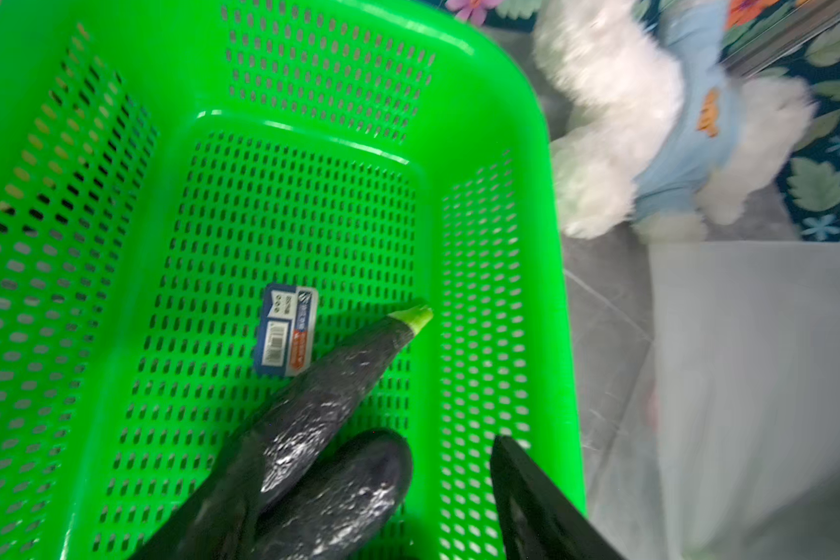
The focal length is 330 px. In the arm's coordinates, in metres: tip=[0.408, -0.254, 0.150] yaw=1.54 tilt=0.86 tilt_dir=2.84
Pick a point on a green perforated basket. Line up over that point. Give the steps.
Green perforated basket: pixel (80, 226)
Spot straight below the gripper: (333, 426)
Error right in the picture ~ -0.132 m
Error up in the picture ~ 0.090 m
Picture right, in the arm's axes = (cos(yaw), sin(yaw)) = (cos(1.54), sin(1.54)) = (0.031, 1.000)
Picture up, in the arm's axes = (-sin(yaw), cos(yaw)) = (-1.000, 0.031)
Move = error right * picture right + error up * picture up = -0.132 * (0.031, 1.000) + 0.090 * (-1.000, 0.031) = (-0.094, -0.129) m
New position = tip + move = (0.408, -0.254) + (-0.094, -0.129) = (0.314, -0.383) m
Distance to move = sqrt((-0.094)**2 + (-0.129)**2) = 0.160 m
Lined up before the move (within 0.02 m)? 0.160 >= 0.02, so no
